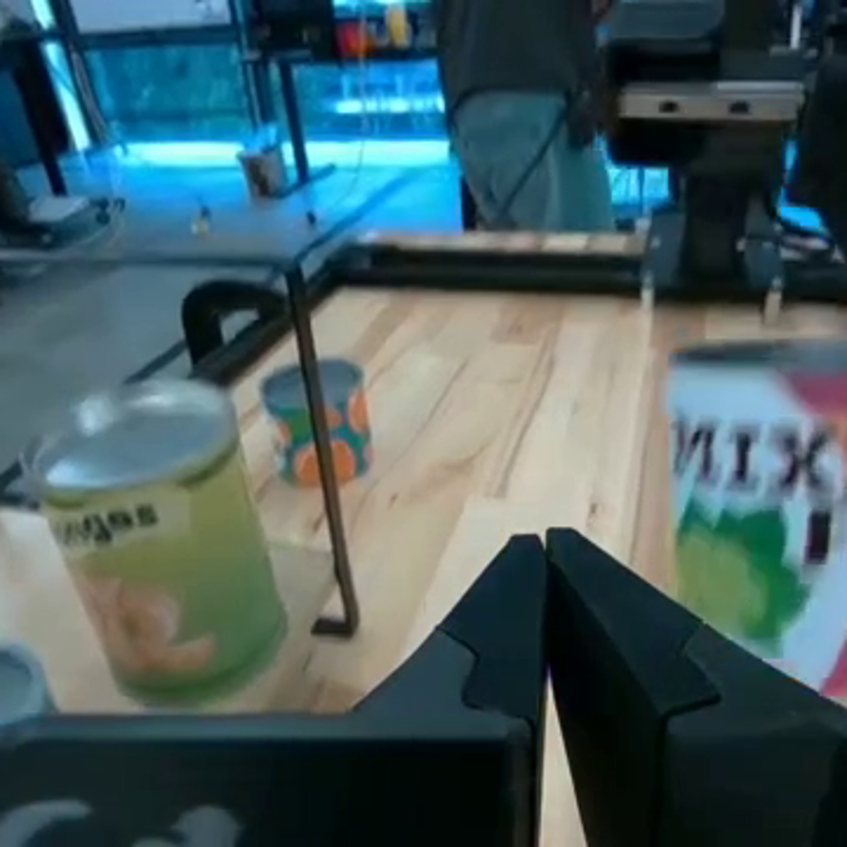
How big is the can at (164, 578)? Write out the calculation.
True span ≈ 11.3 cm
Edge pixels: (117, 388), (194, 699)
Apparent span = √((194 - 117)² + (699 - 388)²) = 320 px
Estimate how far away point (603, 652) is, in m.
0.07
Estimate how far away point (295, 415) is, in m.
0.44
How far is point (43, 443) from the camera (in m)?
0.24
